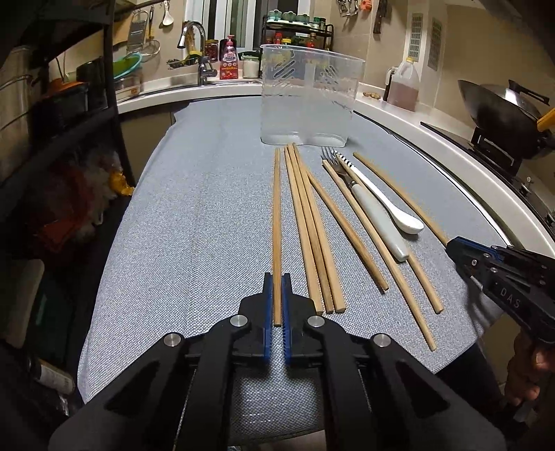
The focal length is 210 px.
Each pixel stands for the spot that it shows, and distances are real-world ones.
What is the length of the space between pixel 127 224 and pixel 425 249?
0.898ft

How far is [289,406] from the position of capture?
74mm

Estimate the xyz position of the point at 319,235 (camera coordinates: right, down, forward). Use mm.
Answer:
(32, 7, 162)

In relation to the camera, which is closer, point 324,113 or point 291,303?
point 291,303

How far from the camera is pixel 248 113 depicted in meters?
0.456

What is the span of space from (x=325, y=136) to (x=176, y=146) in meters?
0.240

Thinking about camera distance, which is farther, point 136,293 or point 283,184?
point 283,184

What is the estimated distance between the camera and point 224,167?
24.2 centimetres

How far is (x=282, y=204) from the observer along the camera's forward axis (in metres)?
0.194

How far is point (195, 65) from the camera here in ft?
2.956

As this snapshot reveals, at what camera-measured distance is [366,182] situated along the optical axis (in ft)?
0.750

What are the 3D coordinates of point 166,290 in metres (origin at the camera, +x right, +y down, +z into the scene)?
(-0.070, 0.041, 0.117)

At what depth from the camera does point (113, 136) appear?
0.566 m

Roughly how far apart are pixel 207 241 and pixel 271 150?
0.186 metres

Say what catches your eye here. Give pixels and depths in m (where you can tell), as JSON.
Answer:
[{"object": "grey cloth", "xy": [194, 222], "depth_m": 0.167}, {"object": "clear plastic holder", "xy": [307, 101]}]

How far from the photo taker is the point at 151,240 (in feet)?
0.484

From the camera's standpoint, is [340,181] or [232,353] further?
[340,181]

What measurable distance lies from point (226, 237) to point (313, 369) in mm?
110
